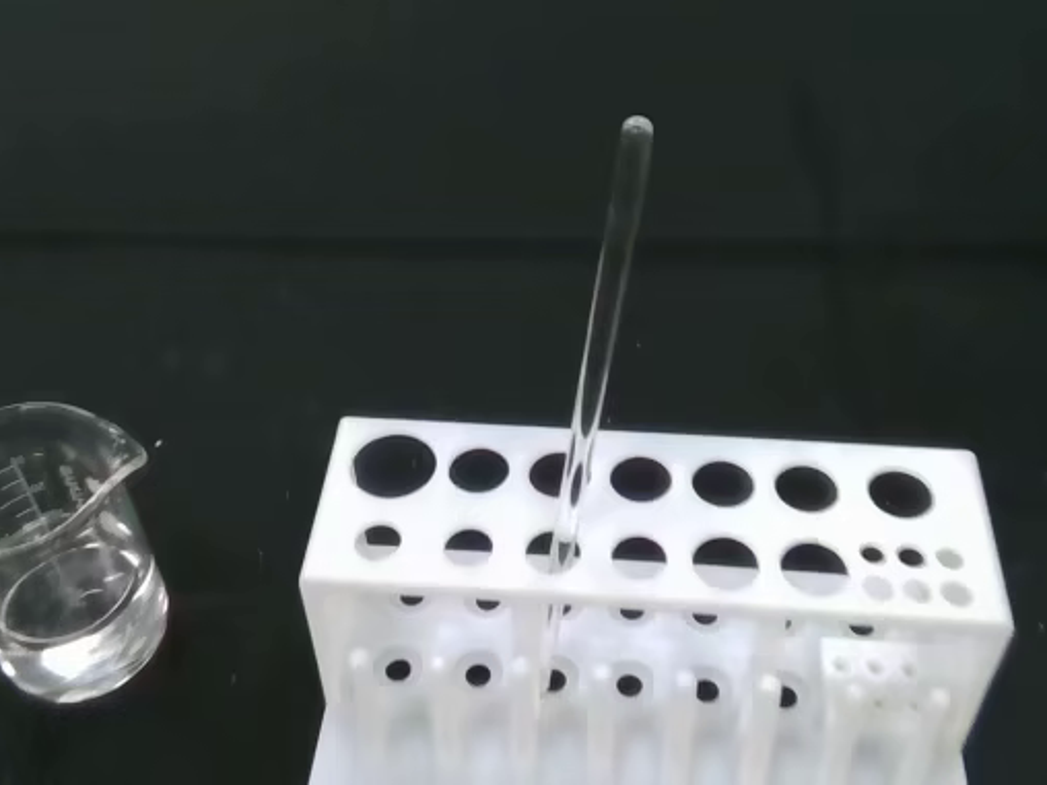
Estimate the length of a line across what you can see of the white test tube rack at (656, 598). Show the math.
True size ≈ 22.7 cm
Edges: (304, 600), (1008, 600)
Size in the image = 1008 - 304 = 704 px
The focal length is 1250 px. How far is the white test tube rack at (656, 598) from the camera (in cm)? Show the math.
Depth = focal length × true size / size in the image = 1250 × 22.7 / 704 = 40.3 cm
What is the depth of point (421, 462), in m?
0.461
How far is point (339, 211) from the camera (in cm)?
68.6
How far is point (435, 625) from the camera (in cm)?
49.3
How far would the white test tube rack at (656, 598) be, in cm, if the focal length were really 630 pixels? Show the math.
Depth = focal length × true size / size in the image = 630 × 22.7 / 704 = 20.3 cm
